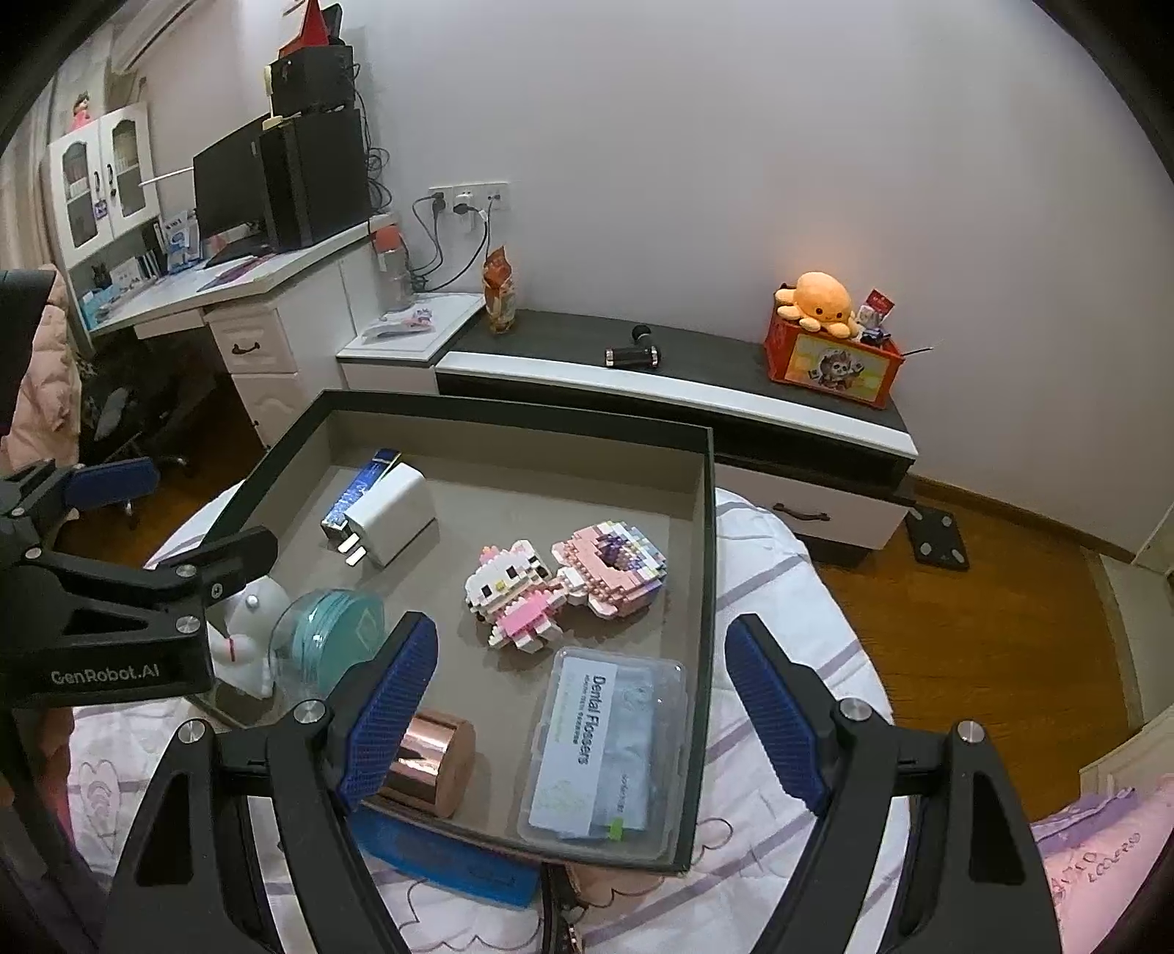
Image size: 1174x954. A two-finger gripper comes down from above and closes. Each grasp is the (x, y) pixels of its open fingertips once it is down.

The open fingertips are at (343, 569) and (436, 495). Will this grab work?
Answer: Yes

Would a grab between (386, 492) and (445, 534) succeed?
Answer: Yes

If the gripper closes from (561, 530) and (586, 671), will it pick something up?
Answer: No

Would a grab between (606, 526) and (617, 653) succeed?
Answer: Yes

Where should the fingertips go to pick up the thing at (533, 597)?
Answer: [[610, 518], [641, 655]]

